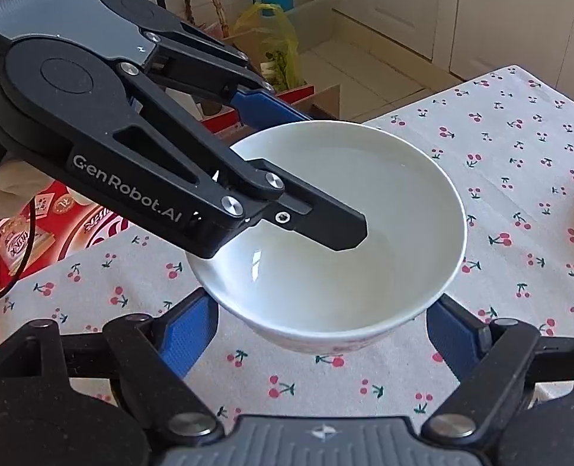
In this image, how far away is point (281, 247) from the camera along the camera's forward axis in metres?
0.176

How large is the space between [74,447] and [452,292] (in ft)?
0.867

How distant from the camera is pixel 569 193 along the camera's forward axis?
31.8 cm

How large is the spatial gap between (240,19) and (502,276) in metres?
1.160

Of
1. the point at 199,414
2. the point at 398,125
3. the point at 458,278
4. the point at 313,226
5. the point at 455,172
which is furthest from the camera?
the point at 398,125

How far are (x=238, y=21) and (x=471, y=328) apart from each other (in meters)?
1.278

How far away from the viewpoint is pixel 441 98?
41.5 centimetres

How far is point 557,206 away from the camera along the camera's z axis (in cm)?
31.1

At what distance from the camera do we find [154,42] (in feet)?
0.534

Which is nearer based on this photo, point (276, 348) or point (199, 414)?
point (199, 414)

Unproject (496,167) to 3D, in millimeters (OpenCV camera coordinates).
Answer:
(178, -54, 344)

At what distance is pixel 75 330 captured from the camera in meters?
0.279

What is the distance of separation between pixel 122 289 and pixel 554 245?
1.048ft

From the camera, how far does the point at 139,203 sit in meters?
0.105

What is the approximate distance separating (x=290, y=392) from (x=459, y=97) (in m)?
0.335

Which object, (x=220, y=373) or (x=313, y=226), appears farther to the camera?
(x=220, y=373)

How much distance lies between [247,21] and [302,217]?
124.2 centimetres

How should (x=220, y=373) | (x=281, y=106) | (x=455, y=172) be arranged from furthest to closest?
(x=455, y=172), (x=220, y=373), (x=281, y=106)

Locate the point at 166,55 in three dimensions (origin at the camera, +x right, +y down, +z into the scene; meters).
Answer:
(-0.052, -0.074, 0.172)

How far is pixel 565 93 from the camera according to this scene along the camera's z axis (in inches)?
36.43

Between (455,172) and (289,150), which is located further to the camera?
(455,172)

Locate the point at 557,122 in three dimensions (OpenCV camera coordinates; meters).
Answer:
(0.271, -0.107, 0.375)

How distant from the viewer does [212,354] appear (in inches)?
10.42
